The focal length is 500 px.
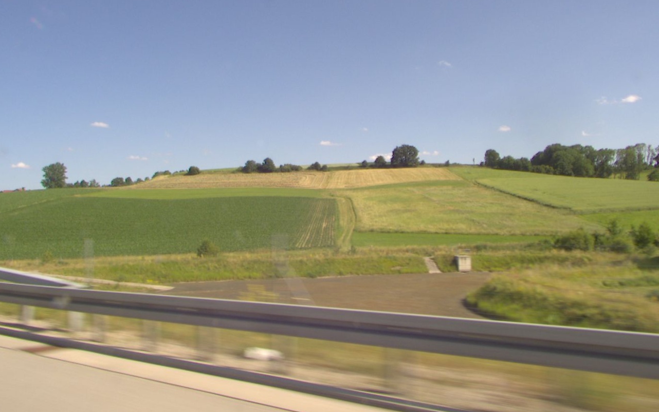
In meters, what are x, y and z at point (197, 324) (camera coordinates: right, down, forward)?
(-1.47, 1.27, 5.53)

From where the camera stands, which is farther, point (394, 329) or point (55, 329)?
point (394, 329)

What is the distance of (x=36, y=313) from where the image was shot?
8.61 meters

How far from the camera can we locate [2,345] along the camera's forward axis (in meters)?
6.49

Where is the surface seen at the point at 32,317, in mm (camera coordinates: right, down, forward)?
(-5141, 1862, 8521)

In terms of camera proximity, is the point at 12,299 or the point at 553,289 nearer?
the point at 12,299

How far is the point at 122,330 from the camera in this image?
743 cm

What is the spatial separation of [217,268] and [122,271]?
14.3 metres

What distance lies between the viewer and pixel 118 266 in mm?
76653

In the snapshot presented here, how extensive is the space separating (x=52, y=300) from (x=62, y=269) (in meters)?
76.9

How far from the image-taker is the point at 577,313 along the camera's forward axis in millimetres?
37453

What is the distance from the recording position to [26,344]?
21.7 feet

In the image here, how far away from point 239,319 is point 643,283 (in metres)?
59.9

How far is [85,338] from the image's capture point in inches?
266

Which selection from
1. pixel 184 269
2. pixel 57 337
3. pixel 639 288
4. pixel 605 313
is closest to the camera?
pixel 57 337

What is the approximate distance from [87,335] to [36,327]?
4.32 feet

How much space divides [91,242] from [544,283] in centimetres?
4590

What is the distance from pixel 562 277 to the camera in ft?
186

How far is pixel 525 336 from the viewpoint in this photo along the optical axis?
3858 cm

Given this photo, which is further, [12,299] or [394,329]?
[394,329]

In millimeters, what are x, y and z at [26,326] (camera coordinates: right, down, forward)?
(-4738, 1809, 7676)

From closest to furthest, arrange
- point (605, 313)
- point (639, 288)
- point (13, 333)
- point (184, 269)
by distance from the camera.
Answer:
point (13, 333), point (605, 313), point (639, 288), point (184, 269)

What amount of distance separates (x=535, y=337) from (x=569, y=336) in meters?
3.05
